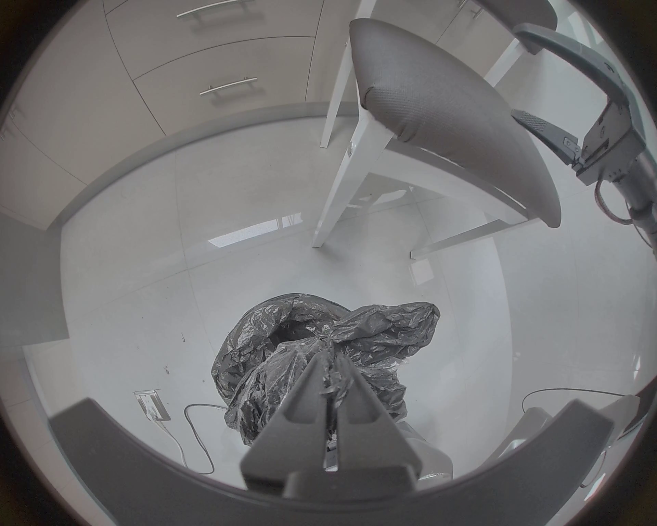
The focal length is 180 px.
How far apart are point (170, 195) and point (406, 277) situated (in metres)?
0.824

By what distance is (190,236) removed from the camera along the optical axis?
434mm

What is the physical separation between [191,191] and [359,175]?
551 mm

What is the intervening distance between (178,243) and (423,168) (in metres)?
0.605

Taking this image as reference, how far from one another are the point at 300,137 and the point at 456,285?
81.9 centimetres

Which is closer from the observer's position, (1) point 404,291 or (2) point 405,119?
(2) point 405,119

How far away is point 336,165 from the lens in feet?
1.840

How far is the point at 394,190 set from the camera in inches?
23.54

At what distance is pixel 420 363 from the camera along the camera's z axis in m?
0.532

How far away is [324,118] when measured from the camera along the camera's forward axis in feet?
1.914

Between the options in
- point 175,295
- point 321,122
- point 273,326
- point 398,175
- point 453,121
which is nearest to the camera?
point 453,121

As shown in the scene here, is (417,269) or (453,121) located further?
(417,269)

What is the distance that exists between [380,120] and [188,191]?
0.607m

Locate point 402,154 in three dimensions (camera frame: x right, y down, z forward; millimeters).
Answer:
(67, -100, 139)

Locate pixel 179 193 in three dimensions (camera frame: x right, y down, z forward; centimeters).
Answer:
(-47.6, -22.6, 43.8)

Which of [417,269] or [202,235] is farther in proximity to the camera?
[417,269]

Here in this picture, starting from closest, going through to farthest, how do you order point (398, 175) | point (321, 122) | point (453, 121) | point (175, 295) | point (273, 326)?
point (453, 121) < point (398, 175) < point (273, 326) < point (175, 295) < point (321, 122)

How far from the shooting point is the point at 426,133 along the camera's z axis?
0.298ft

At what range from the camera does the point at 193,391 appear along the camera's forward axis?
0.371 meters

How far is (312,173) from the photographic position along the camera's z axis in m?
0.538

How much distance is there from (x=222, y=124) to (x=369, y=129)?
646 millimetres

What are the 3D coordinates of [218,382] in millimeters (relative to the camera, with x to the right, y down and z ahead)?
(-157, 170, 198)

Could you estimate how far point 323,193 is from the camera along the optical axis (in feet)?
1.762
